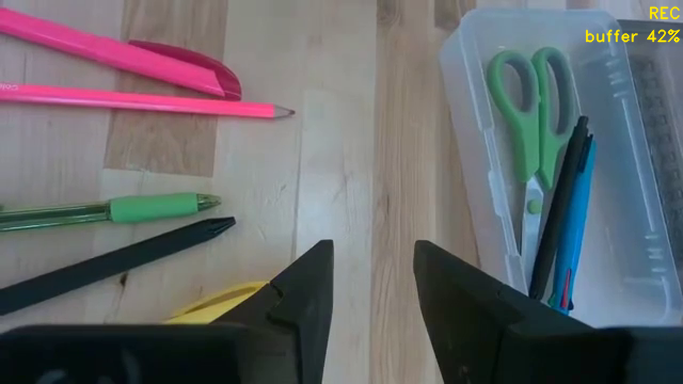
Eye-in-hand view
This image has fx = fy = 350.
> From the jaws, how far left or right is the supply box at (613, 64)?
From here, 177 millimeters to the right.
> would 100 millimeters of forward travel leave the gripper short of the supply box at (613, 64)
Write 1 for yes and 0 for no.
1
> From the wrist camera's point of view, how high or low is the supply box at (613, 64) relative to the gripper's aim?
Approximately 57 millimeters up.
